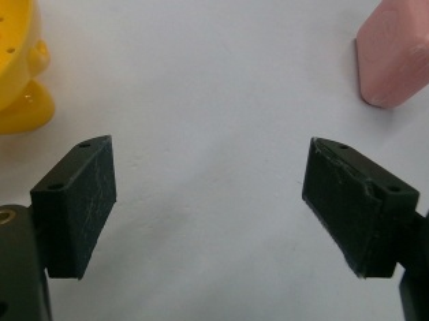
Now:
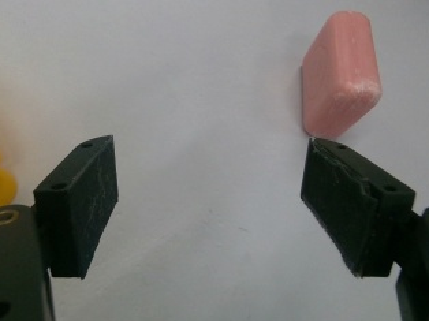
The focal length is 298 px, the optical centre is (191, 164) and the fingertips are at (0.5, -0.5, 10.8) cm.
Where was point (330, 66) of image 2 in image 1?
[404, 23]
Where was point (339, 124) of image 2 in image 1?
[407, 87]
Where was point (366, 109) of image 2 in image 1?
out of view
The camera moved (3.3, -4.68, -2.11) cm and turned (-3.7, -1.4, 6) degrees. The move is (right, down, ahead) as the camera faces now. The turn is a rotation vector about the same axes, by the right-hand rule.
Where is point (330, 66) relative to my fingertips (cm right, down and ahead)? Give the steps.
Match in image 1: (404, 23)
Lens distortion: small
With the camera's turn undone = (404, 23) rotated by (3.7, 1.4, -6) degrees = (405, -28)
Shift in y = -28 - 66 = -94 px
Pixels from centre = -28 - 164 = -192 px
Depth = (focal length * move down - pixels from centre * move ahead) / shift = (298 * (-4.68) - (-192) * (-2.11)) / (-94) = (-1394.64 - 405.12) / (-94) = -1799.76 / (-94) = 19.1 cm
Right of the camera = (x - centre x) * depth / focal length = (330 - 191) * 19.1 / 298 = 8.9 cm
Down from the camera = (y - centre y) * depth / focal length = (66 - 164) * 19.1 / 298 = -6.3 cm
Offset = (right, down, depth) - fingertips = (8.9, -6.3, 19.1) - (0.5, -0.5, 10.8) = (8.4, -5.8, 8.3) cm
If I closed now, would that point be between the fingertips? no
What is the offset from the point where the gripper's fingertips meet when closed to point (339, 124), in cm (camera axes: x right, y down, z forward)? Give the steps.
Match in image 1: (407, 87)
Lens distortion: small
With the camera's turn undone = (407, 87) rotated by (3.7, 1.4, -6) degrees = (413, 41)
Shift in y = 41 - 124 = -83 px
Pixels from centre = 41 - 164 = -123 px
Depth = (focal length * move down - pixels from centre * move ahead) / shift = (298 * (-4.68) - (-123) * (-2.11)) / (-83) = (-1394.64 - 259.53) / (-83) = -1654.17 / (-83) = 19.9 cm
Right of the camera = (x - centre x) * depth / focal length = (339 - 191) * 19.9 / 298 = 9.9 cm
Down from the camera = (y - centre y) * depth / focal length = (124 - 164) * 19.9 / 298 = -2.7 cm
Offset = (right, down, depth) - fingertips = (9.9, -2.7, 19.9) - (0.5, -0.5, 10.8) = (9.4, -2.2, 9.1) cm
If I closed now, would that point be between the fingertips? no
